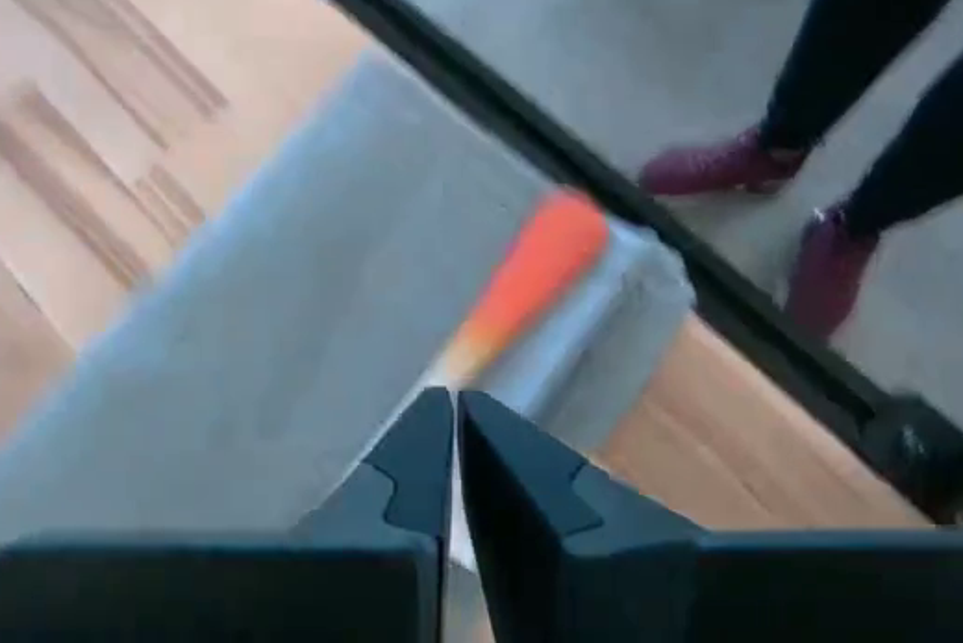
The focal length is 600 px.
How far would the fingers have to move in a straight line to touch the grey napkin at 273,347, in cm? 8.2 centimeters
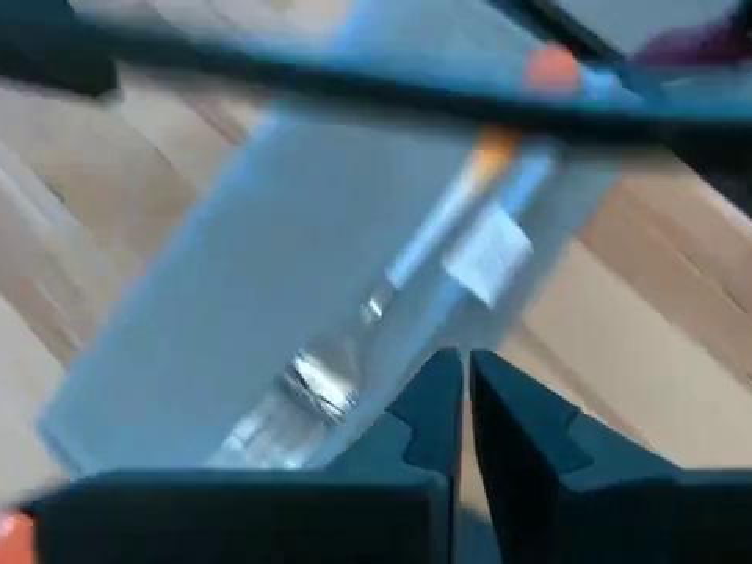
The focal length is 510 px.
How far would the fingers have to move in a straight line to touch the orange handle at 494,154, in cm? 11.8 centimeters
